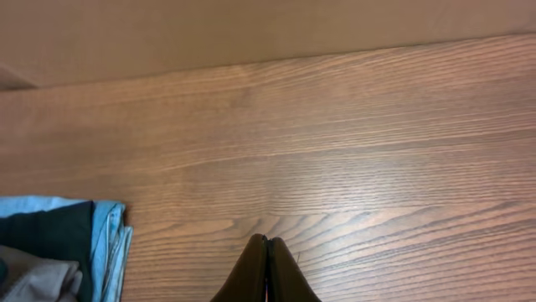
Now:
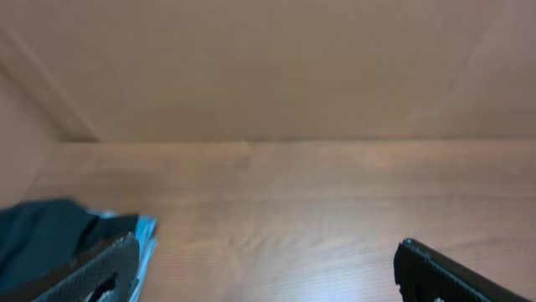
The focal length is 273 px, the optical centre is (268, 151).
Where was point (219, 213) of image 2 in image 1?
[215, 180]
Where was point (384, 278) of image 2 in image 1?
[464, 265]
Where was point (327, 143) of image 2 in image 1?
[369, 55]
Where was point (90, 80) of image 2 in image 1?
out of view
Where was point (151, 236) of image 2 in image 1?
[119, 228]
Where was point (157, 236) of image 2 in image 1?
[130, 224]
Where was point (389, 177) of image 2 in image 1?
[471, 104]
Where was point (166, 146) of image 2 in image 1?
[127, 83]
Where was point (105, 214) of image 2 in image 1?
[50, 202]
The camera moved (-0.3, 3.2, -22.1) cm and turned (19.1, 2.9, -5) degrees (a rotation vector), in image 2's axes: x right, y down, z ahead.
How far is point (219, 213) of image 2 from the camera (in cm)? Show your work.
Same point in image 1: (215, 180)
Lens distortion: small
With the camera's turn undone = (215, 180) rotated by (-19.1, -2.9, 5) degrees = (188, 274)
Parallax in y = 274 - 213 = 61 px
Pixels from centre = 274 - 151 = 123 px
Depth = (focal length * move down - pixels from centre * move ahead) / parallax = (273 * 3.2 - 123 * (-22.1)) / 61 = (873.6 - (-2718.3)) / 61 = 3591.9 / 61 = 58.9 cm
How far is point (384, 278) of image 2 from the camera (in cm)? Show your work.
Same point in image 1: (464, 265)
Lens distortion: small
With the camera's turn undone = (464, 265) rotated by (-19.1, -2.9, 5) degrees = (471, 409)
Parallax in y = 409 - 278 = 131 px
Pixels from centre = 409 - 151 = 258 px
Depth = (focal length * move down - pixels from centre * move ahead) / parallax = (273 * 3.2 - 258 * (-22.1)) / 131 = (873.6 - (-5701.8)) / 131 = 6575.4 / 131 = 50.2 cm
